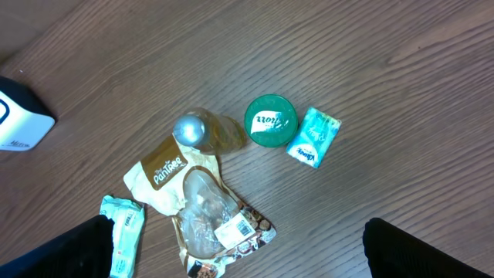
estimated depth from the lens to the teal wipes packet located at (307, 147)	352 millimeters
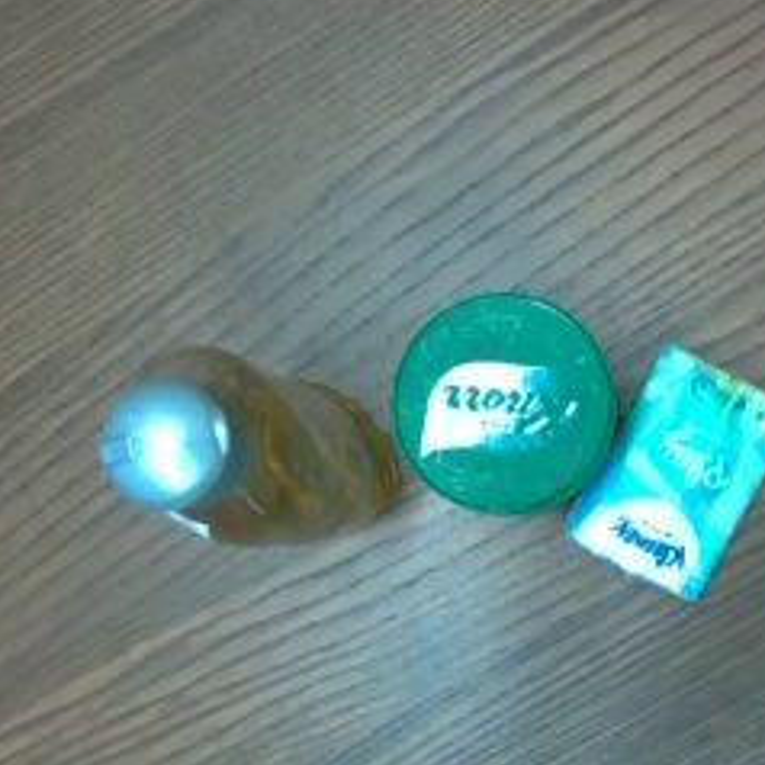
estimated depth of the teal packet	347 millimeters
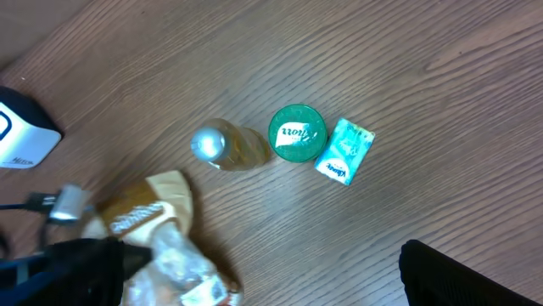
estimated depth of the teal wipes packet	352 millimeters
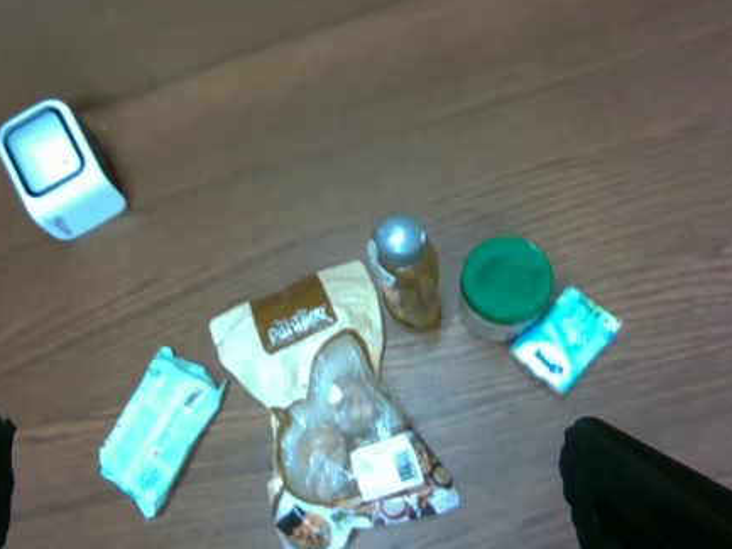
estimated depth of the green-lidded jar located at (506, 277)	405 millimeters
